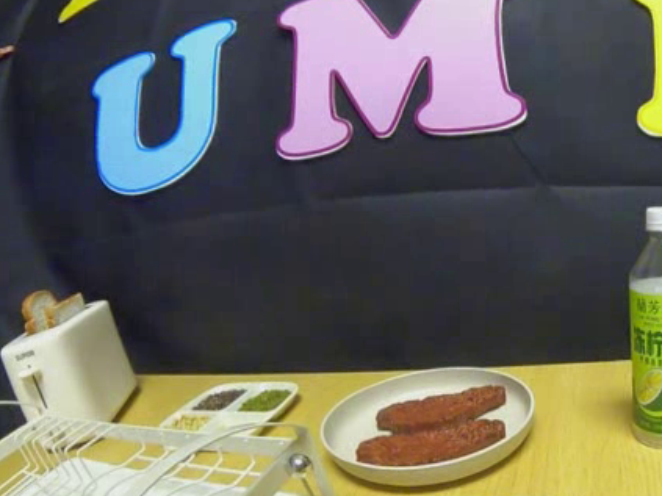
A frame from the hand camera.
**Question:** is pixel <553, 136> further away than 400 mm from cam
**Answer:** Yes.

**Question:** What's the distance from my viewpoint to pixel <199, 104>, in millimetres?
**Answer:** Approximately 789 mm.

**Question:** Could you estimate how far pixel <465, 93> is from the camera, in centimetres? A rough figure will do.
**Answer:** Approximately 64 cm.

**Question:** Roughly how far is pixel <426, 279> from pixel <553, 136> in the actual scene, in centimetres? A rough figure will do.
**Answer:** Approximately 27 cm.

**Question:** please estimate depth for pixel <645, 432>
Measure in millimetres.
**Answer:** Approximately 317 mm.

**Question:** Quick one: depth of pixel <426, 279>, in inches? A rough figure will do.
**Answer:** Approximately 26 in.

